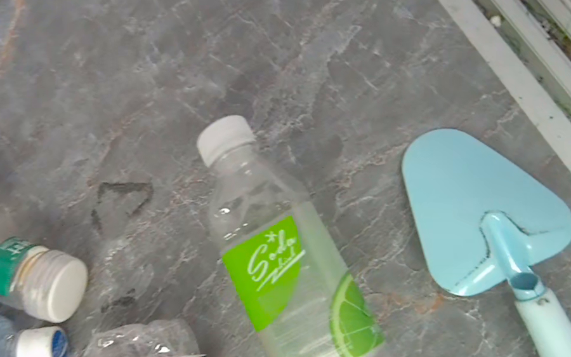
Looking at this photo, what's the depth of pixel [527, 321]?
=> Roughly 8.8 in.
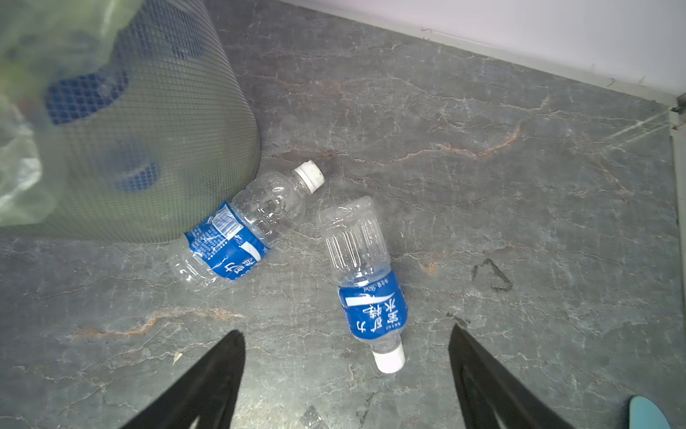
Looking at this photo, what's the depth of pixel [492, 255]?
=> Roughly 11.5 in.
